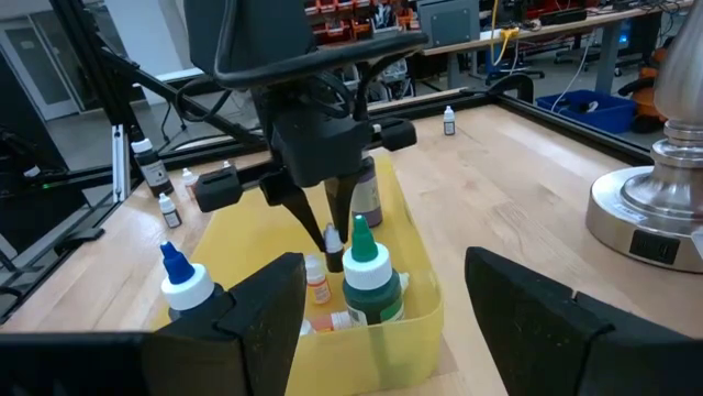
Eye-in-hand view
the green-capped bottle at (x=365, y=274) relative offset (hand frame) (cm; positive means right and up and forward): [-0.4, -5.0, 7.1]
